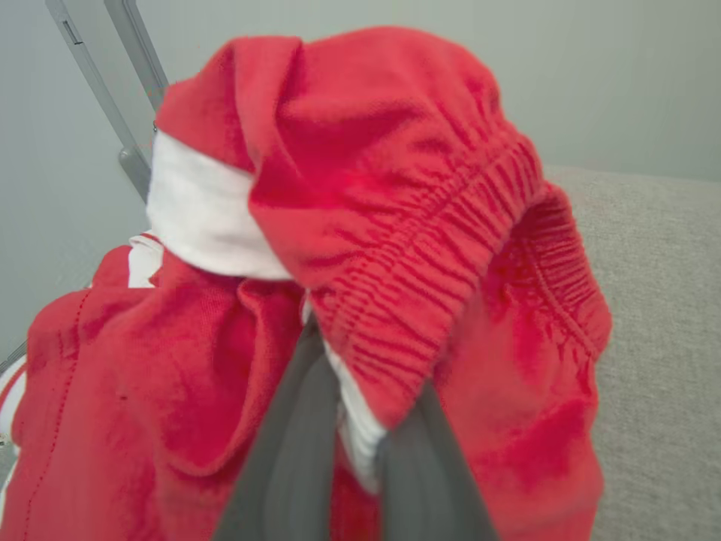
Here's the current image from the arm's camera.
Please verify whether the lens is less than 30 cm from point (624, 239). yes
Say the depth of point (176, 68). About 65.3 cm.
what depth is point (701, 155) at Somewhere near 46.4 cm.
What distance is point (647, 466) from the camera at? Close to 13.2 cm.
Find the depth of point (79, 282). 61.5 cm, roughly.
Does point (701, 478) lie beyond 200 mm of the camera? no
